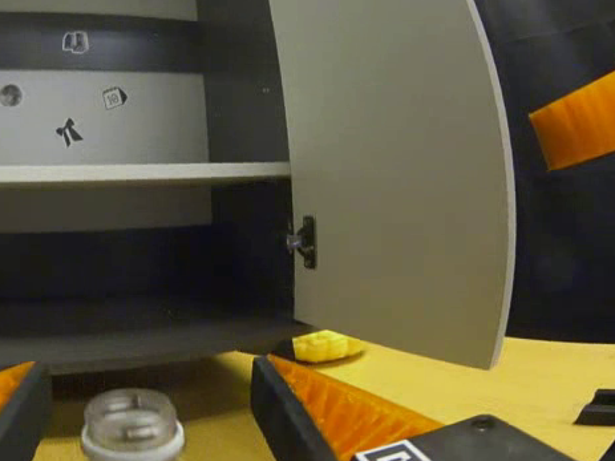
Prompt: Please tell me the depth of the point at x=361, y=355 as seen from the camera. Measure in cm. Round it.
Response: Approximately 71 centimeters

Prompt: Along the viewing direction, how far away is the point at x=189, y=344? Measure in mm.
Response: Approximately 459 millimeters

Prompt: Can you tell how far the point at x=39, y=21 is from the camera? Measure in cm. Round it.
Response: Approximately 52 centimeters

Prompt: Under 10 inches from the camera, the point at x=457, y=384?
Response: No

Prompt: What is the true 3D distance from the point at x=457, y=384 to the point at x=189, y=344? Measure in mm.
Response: Approximately 407 millimeters

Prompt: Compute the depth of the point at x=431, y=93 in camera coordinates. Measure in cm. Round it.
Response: Approximately 32 centimeters

